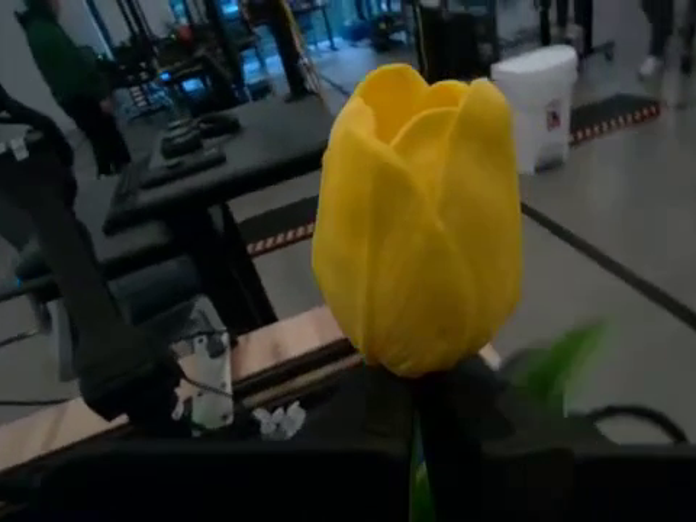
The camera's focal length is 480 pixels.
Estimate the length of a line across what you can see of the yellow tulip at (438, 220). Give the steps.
Physical size: about 3.7 cm
Opposite edges: (316, 220), (521, 220)
Apparent size = 521 - 316 = 205 px
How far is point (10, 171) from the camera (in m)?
0.49
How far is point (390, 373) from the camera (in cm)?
8.0
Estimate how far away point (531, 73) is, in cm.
246.9
